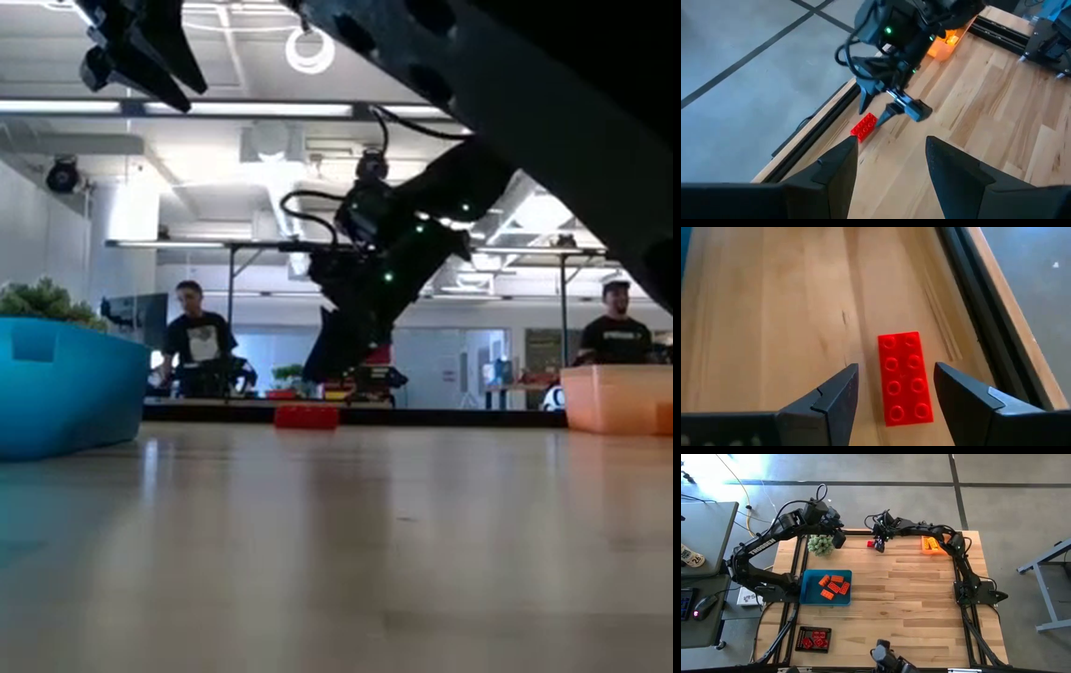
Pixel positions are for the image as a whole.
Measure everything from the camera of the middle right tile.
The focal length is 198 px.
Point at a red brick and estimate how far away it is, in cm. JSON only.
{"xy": [904, 378], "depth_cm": 13.7}
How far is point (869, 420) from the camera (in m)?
0.154
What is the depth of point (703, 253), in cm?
22.2
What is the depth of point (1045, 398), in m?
0.141
